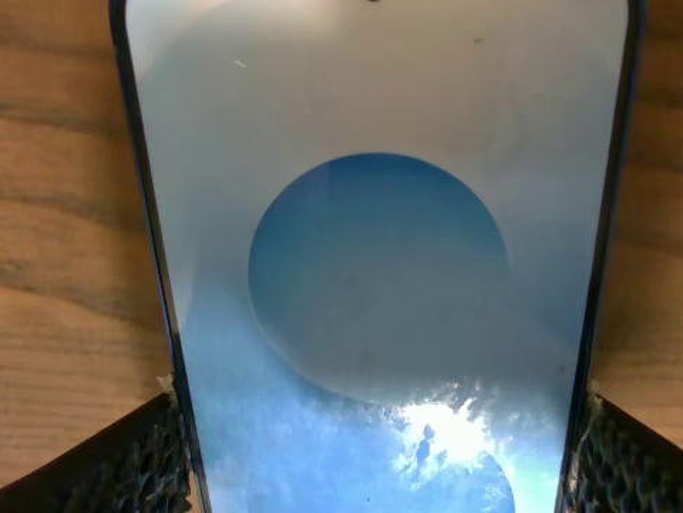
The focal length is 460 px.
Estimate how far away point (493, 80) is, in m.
0.063
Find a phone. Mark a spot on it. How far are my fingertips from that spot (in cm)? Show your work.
Where the fingertips would meet: at (382, 420), depth: about 9.5 cm
Phone: at (376, 257), depth: about 7.2 cm
Forward = object depth - fingertip depth = 7.2 - 9.5 = -2.3 cm
Right of the fingertips: about -0.1 cm
Down from the fingertips: about -3.4 cm
Straight-line distance = sqrt(forward^2 + right^2 + down^2) = sqrt((-2.3)^2 + (-0.1)^2 + (-3.4)^2) = 4.1 cm
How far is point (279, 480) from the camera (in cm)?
8.7
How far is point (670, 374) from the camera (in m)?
0.094
